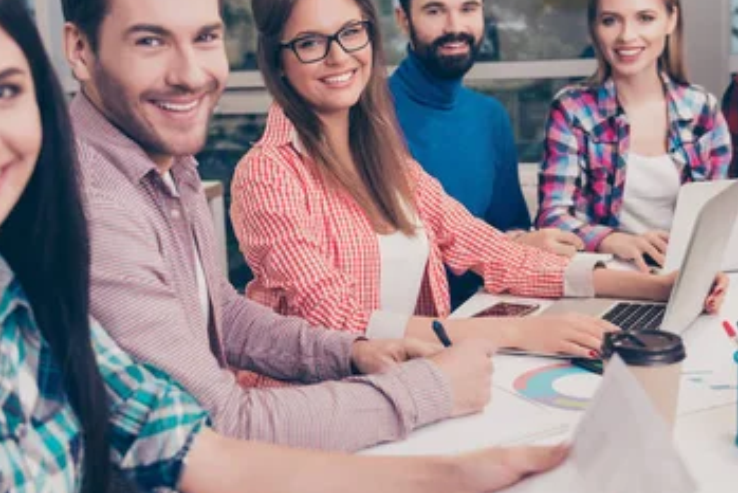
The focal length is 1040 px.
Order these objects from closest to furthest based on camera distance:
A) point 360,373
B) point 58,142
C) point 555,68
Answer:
1. point 58,142
2. point 360,373
3. point 555,68

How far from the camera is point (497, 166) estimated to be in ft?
9.13

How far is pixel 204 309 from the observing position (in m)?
1.46

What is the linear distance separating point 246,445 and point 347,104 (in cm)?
105

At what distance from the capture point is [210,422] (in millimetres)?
1169

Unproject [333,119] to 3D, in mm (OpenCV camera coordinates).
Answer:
(-71, -249, 2026)

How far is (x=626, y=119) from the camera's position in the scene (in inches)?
101

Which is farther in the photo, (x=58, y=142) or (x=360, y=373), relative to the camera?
(x=360, y=373)

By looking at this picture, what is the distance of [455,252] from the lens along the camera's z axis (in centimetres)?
215

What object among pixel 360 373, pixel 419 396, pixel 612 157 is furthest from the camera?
pixel 612 157

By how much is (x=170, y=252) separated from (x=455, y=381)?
0.40m

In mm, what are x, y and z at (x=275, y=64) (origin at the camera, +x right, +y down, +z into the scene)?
(-179, -349, 1982)

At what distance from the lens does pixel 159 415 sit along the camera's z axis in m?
1.04

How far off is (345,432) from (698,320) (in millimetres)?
767

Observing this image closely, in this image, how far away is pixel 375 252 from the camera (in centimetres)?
191

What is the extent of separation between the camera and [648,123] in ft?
8.49

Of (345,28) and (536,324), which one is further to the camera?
(345,28)

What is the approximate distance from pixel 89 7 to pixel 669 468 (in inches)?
38.7

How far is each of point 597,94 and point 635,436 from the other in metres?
1.95

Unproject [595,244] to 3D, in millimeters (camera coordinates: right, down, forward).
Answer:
(498, -5, 2289)

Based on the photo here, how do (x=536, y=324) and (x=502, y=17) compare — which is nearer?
(x=536, y=324)

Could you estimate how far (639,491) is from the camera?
715 millimetres

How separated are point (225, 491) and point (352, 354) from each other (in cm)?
49
